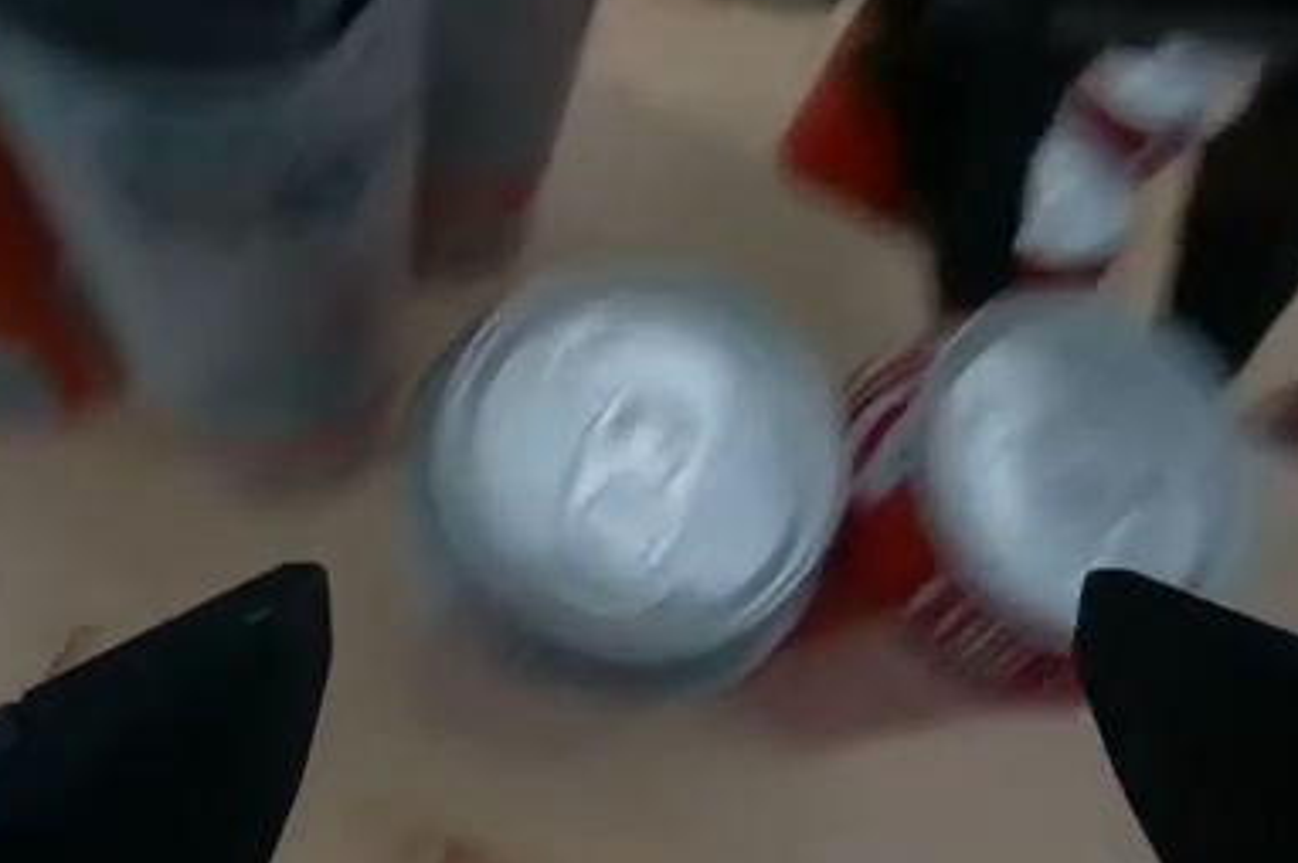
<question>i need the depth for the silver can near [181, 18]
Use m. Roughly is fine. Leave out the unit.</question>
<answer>0.12</answer>
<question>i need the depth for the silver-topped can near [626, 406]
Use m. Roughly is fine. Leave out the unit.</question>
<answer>0.15</answer>
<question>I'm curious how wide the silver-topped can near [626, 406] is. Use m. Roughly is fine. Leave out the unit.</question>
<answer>0.06</answer>
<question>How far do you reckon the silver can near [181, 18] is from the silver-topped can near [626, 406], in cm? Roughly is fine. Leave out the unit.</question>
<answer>7</answer>
